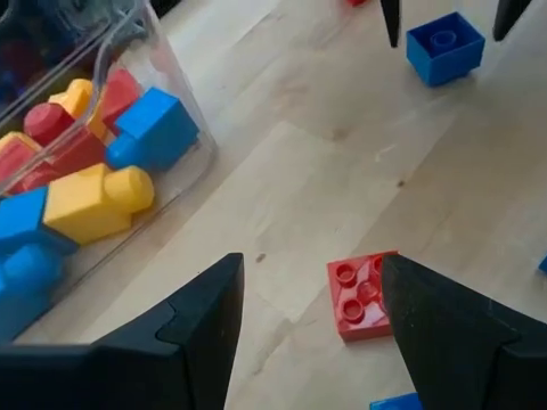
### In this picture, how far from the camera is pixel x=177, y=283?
209 millimetres.

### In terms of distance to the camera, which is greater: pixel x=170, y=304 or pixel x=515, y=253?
Pixel x=515, y=253.

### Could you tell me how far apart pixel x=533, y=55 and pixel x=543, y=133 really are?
60 millimetres.

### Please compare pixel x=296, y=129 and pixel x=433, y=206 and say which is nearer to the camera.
Pixel x=433, y=206.

